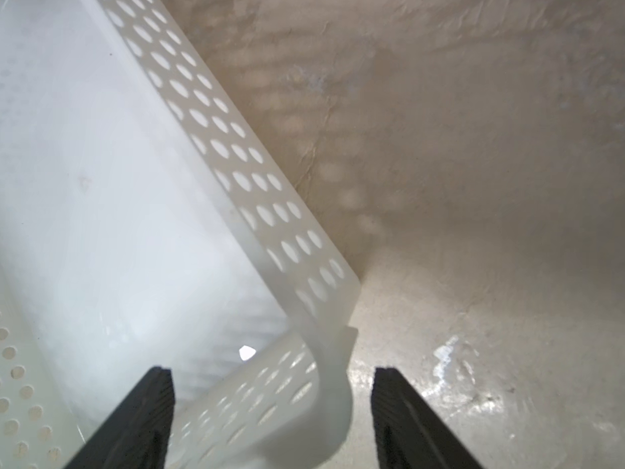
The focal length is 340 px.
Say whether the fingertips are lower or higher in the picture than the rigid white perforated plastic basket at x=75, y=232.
Lower.
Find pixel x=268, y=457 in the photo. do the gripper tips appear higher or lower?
Higher.
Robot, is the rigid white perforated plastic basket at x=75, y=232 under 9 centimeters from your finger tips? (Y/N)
N.
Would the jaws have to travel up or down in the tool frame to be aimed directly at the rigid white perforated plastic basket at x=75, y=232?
Down.
